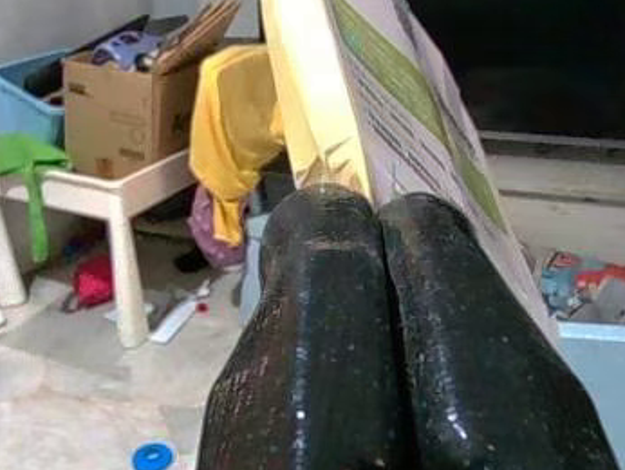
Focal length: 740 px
### in the picture how much farther away the point at (224, 140) is than the point at (306, 105)
1: 0.93 m 2: 1.38 m
2

### in the picture how much farther away the point at (35, 212) is than the point at (223, 384)
1: 1.54 m 2: 2.40 m 3: 3.75 m 4: 0.98 m
1

### in the picture how much farther away the point at (192, 159) is than the point at (380, 270)
1: 2.17 m 2: 1.46 m
2

### Guess how far the point at (569, 290) is from the lens.
1: 1.47 m 2: 0.82 m
1

